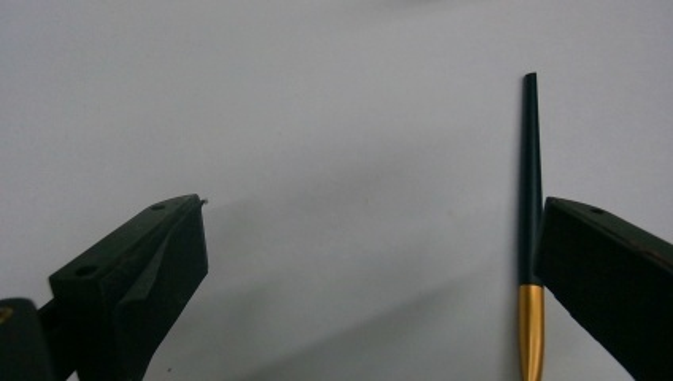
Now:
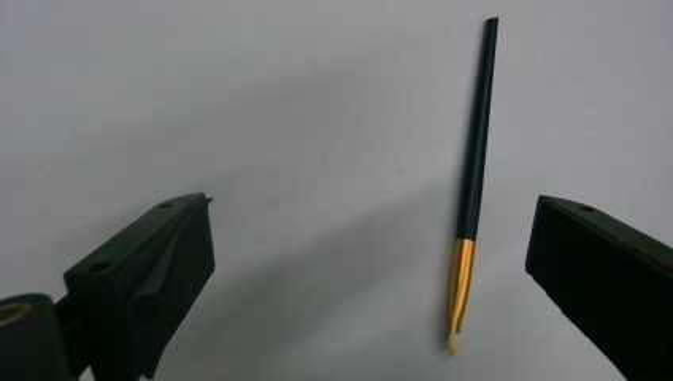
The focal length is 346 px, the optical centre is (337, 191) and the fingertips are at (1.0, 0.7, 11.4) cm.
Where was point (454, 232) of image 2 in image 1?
[517, 279]
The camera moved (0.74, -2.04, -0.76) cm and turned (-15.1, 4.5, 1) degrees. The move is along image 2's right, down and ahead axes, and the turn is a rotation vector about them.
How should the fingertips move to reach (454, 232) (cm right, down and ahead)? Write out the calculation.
Match in image 1: (517, 279)
Lens distortion: small
Corrected for the turn = (517, 279) rotated by (15.1, -4.5, -1) degrees = (480, 182)
Disparity in y = 182 - 232 = -50 px
Pixels from centre = 182 - 191 = -9 px
Depth = (focal length * move down - pixels from centre * move ahead) / disparity = (346 * (-2.04) - (-9) * (-0.76)) / (-50) = (-705.84 - 6.84) / (-50) = -712.68 / (-50) = 14.3 cm
Right of the camera = (x - centre x) * depth / focal length = (454 - 337) * 14.3 / 346 = 4.8 cm
Down from the camera = (y - centre y) * depth / focal length = (232 - 191) * 14.3 / 346 = 1.7 cm
From the fingertips = (right, down, depth) - fingertips = (4.8, 1.7, 14.3) - (1.0, 0.7, 11.4) = (3.8, 1.0, 2.9) cm
Between the fingers? no
